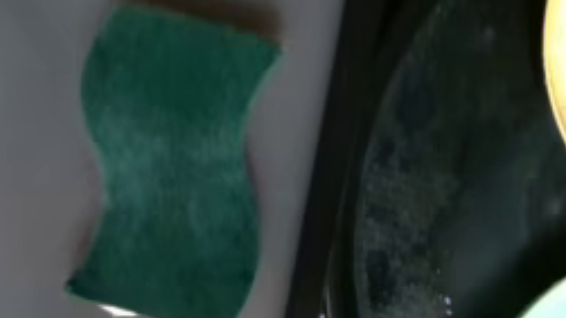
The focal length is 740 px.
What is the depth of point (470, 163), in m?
0.313
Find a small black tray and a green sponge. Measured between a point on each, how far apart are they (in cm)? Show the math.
Small black tray: pixel (476, 215), depth ≈ 31.5 cm
Green sponge: pixel (174, 68), depth ≈ 26.7 cm
Gap across the image ≈ 13.6 cm
Depth gap = 31.5 − 26.7 = 4.8 cm
Straight-line distance = √(gap across the image² + depth gap²) = √(13.6² + 4.8²) = 14.4 cm
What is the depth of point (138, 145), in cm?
27.0
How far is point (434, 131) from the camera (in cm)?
31.1
